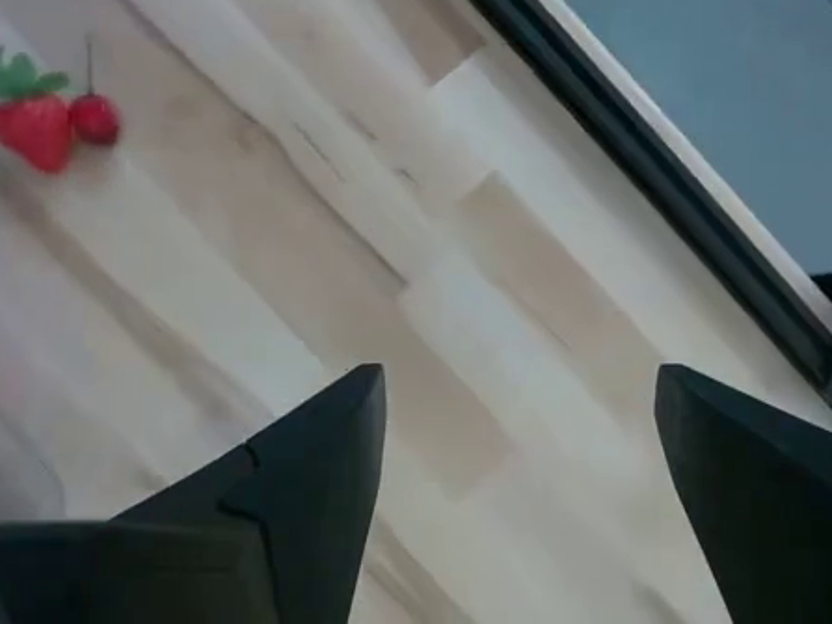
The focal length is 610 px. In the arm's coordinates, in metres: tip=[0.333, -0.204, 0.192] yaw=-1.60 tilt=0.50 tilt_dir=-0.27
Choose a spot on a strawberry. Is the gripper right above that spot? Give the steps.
Strawberry: pixel (28, 127)
Spot straight below the gripper: (451, 372)
Gap right in the image ≈ -0.186 m
Gap up in the image ≈ 0.105 m
Image right, in the arm's axes = (cos(yaw), sin(yaw)) = (cos(-1.60), sin(-1.60)) = (-0.029, -1.000)
Image up, in the arm's axes = (-sin(yaw), cos(yaw)) = (1.000, -0.029)
Move = gap right · image right + gap up · image up = -0.186 · (-0.029, -1.000) + 0.105 · (1.000, -0.029) = (0.110, 0.183) m
Target = tip + move = (0.333, -0.204) + (0.110, 0.183) = (0.443, -0.021) m
Length of the move = √(0.110² + 0.183²) = 0.214 m
Lined up (within 0.02 m)? 0.214 ≥ 0.02, so no
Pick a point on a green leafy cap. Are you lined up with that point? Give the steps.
Green leafy cap: pixel (12, 81)
Spot straight below the gripper: (451, 372)
Gap right in the image ≈ -0.194 m
Gap up in the image ≈ 0.124 m
Image right, in the arm's axes = (cos(yaw), sin(yaw)) = (cos(-1.60), sin(-1.60)) = (-0.029, -1.000)
Image up, in the arm's axes = (-sin(yaw), cos(yaw)) = (1.000, -0.029)
Move = gap right · image right + gap up · image up = -0.194 · (-0.029, -1.000) + 0.124 · (1.000, -0.029) = (0.130, 0.190) m
Target = tip + move = (0.333, -0.204) + (0.130, 0.190) = (0.463, -0.014) m
Length of the move = √(0.130² + 0.190²) = 0.230 m
Lined up (within 0.02 m)? 0.230 ≥ 0.02, so no
